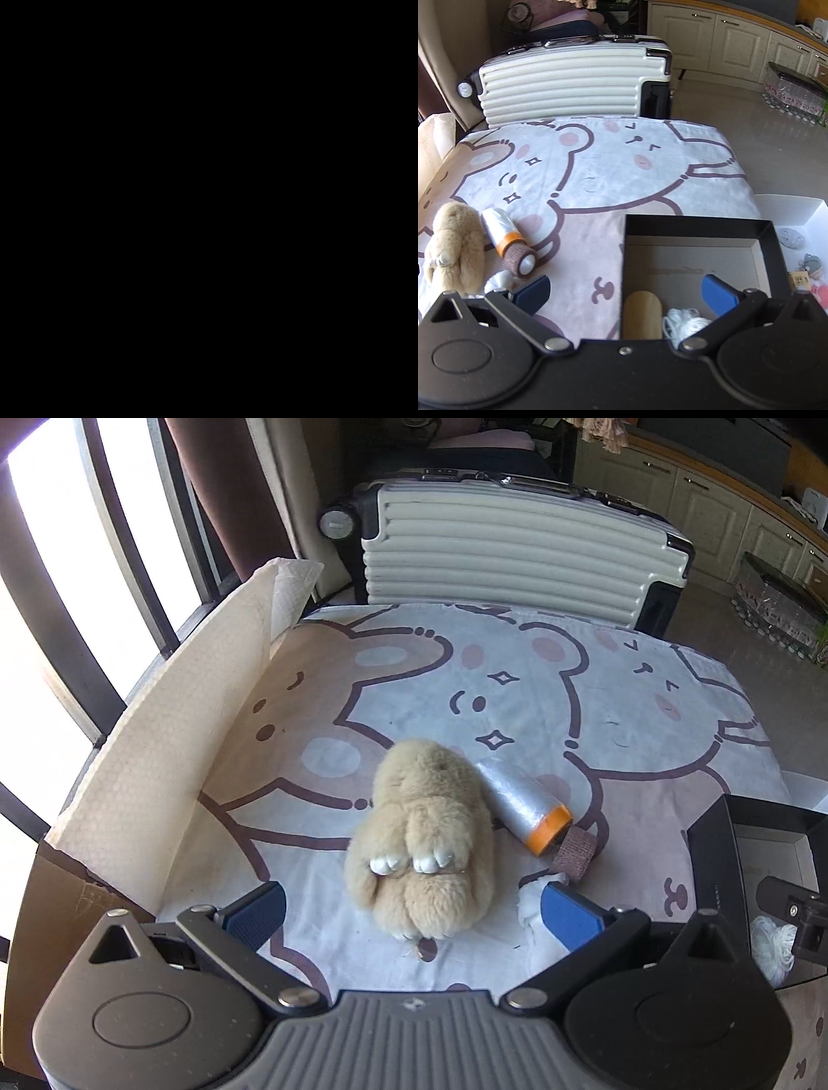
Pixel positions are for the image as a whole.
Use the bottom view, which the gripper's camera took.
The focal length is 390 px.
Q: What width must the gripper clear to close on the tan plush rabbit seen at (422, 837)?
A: That'd be about 10.4 centimetres.
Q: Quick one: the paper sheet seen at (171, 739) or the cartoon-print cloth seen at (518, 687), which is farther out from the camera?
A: My answer is the cartoon-print cloth.
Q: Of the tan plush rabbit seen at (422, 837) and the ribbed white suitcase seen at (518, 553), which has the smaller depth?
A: The tan plush rabbit, I think.
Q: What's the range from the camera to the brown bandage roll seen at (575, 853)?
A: I'd say 27.1 centimetres.
